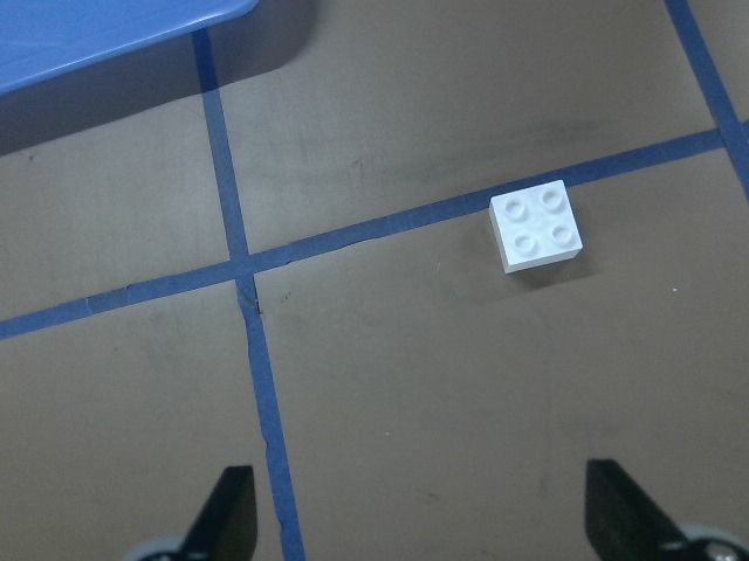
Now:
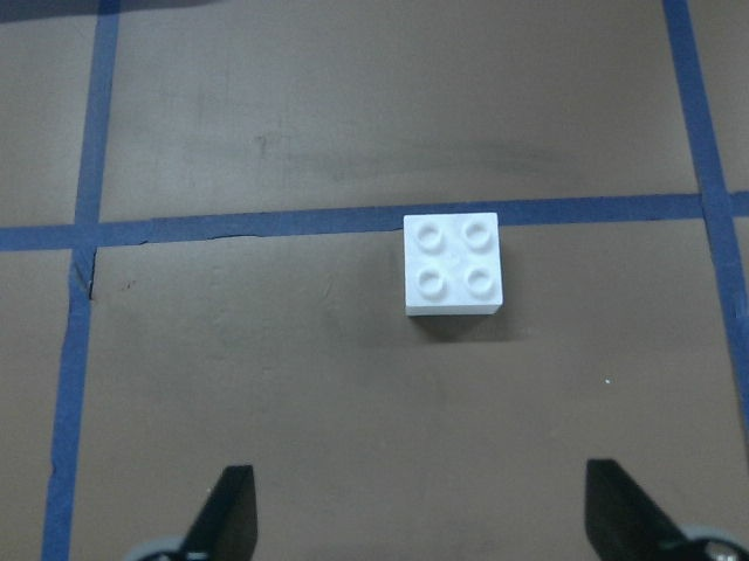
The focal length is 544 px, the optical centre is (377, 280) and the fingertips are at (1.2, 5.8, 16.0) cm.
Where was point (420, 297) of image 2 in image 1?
[519, 256]
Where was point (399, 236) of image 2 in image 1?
[486, 214]
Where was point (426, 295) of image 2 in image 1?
[523, 253]
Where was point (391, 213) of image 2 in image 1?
[475, 197]
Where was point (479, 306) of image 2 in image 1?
[565, 253]
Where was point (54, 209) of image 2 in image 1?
[212, 252]
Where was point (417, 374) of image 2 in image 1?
[525, 316]
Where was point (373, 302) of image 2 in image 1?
[477, 268]
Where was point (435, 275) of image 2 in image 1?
[526, 237]
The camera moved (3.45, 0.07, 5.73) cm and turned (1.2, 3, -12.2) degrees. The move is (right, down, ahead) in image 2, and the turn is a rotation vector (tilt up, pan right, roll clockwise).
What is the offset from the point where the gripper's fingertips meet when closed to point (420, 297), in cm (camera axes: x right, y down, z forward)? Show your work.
Same point in image 1: (519, 256)
Lens distortion: small
Corrected for the turn = (519, 256) rotated by (-1.2, -3, 12.2) degrees = (490, 295)
Parallax in x = 490 - 420 = 70 px
Pixels from centre = 490 - 377 = 113 px
Depth = (focal length × move right - pixels from centre × move ahead) / parallax = (544 × 3.45 - 113 × 5.73) / 70 = (1876.8 - 647.49) / 70 = 1229.31 / 70 = 17.6 cm
Right of the camera = (x - centre x) × depth / focal length = (420 - 377) × 17.6 / 544 = 1.4 cm
Down from the camera = (y - centre y) × depth / focal length = (297 - 280) × 17.6 / 544 = 0.6 cm
Offset = (right, down, depth) - fingertips = (1.4, 0.6, 17.6) - (1.2, 5.8, 16.0) = (0.2, -5.2, 1.6) cm
Between the fingers? no
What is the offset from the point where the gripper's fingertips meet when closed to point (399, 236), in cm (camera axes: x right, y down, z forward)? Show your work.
Same point in image 1: (486, 214)
Lens distortion: small
Corrected for the turn = (486, 214) rotated by (-1.2, -3, 12.2) degrees = (467, 247)
Parallax in x = 467 - 399 = 68 px
Pixels from centre = 467 - 377 = 90 px
Depth = (focal length × move right - pixels from centre × move ahead) / parallax = (544 × 3.45 - 90 × 5.73) / 68 = (1876.8 - 515.7) / 68 = 1361.1 / 68 = 20.0 cm
Right of the camera = (x - centre x) × depth / focal length = (399 - 377) × 20.0 / 544 = 0.8 cm
Down from the camera = (y - centre y) × depth / focal length = (236 - 280) × 20.0 / 544 = -1.6 cm
Offset = (right, down, depth) - fingertips = (0.8, -1.6, 20.0) - (1.2, 5.8, 16.0) = (-0.4, -7.4, 4.0) cm
Between the fingers? no
